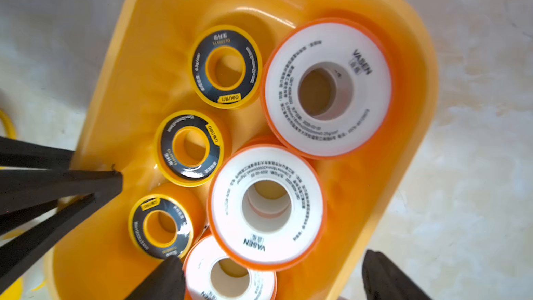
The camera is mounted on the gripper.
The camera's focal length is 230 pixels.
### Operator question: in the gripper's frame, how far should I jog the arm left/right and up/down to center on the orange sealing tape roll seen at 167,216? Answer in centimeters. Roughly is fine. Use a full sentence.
In the gripper's own frame, pointing the fingers straight at the orange sealing tape roll seen at 167,216 calls for a shift of 9 cm to the left and 5 cm down.

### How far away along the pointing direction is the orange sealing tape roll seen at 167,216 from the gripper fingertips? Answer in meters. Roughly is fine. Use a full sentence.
Ignoring sideways offset, the orange sealing tape roll seen at 167,216 is ahead of the fingertips along the tool axis by 0.08 m.

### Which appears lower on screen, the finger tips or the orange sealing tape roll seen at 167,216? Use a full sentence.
The finger tips are lower in the camera image.

